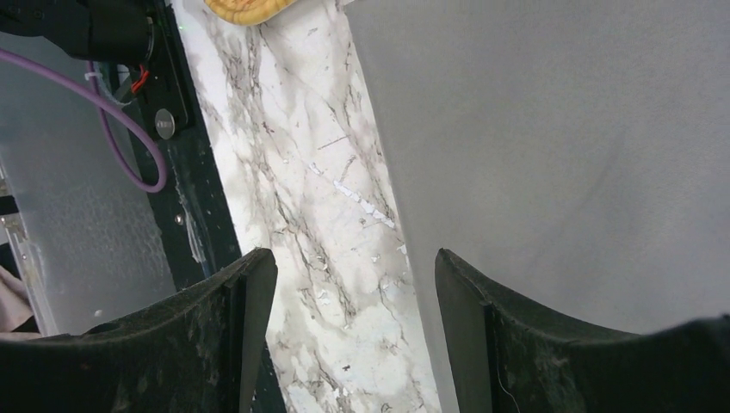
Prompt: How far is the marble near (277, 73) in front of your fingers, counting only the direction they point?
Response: 7.7 in.

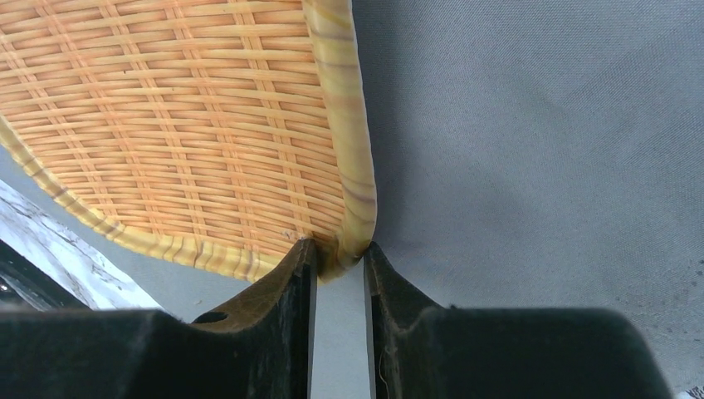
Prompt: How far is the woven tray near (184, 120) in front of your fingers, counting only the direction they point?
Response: 1.5 in.

